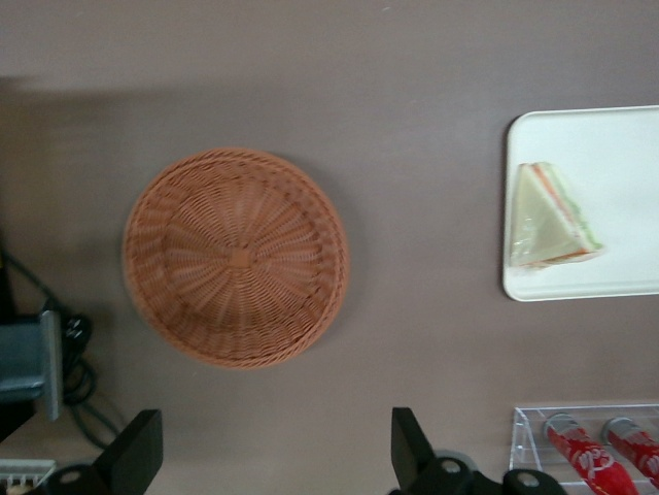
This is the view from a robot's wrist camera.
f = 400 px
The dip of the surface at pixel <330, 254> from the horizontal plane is 55 degrees.
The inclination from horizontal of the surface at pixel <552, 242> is 78 degrees.
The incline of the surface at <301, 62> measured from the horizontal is 0 degrees.
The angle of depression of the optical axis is 80 degrees.
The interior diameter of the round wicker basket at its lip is 27.5 centimeters.
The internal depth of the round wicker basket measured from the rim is 4.2 centimeters.
